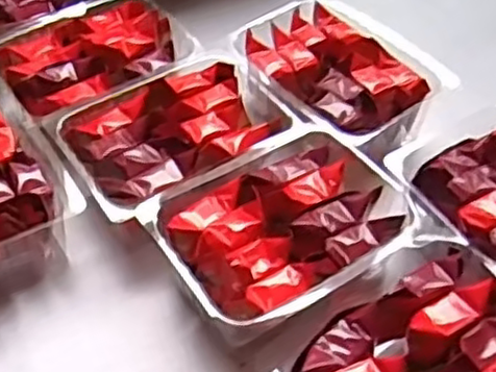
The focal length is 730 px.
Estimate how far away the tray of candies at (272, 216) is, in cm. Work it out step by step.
Endpoints: (187, 291), (394, 180)
Real size ≈ 12.0 cm
Size in pixels = sqrt((394 - 187)^2 + (291 - 180)^2) = 235 px
Depth = focal length * real size / size in pixels = 730 * 12.0 / 235 = 37.3 cm
